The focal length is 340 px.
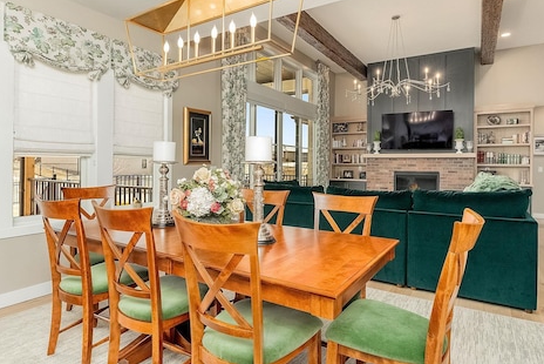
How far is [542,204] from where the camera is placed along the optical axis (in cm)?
727

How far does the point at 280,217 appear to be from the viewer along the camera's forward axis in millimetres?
2582

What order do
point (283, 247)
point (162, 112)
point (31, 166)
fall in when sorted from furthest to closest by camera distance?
point (162, 112), point (31, 166), point (283, 247)

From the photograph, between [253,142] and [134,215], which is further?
[253,142]

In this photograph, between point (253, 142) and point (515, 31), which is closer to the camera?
point (253, 142)

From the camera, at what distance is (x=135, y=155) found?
4052 mm

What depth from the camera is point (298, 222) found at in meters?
3.96

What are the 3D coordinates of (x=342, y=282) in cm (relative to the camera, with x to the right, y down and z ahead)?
(27, 38, 134)

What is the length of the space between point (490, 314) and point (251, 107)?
419cm

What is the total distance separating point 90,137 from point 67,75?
644 millimetres

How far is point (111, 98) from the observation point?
12.2ft

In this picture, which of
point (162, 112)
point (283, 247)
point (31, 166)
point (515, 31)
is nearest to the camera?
point (283, 247)

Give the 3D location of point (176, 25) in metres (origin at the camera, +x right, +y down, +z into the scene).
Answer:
(-0.75, -1.23, 2.64)

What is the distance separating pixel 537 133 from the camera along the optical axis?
23.8 ft

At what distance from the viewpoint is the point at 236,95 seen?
4.89m

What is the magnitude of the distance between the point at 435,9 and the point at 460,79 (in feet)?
7.63

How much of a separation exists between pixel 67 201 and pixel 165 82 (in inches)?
105

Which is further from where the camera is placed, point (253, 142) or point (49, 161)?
point (49, 161)

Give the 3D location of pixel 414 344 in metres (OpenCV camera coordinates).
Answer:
(0.57, 0.64, 1.39)

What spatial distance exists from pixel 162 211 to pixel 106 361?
96 centimetres

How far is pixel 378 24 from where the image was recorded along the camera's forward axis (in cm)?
550

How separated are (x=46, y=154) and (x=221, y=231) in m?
2.88

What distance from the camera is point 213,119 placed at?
482cm
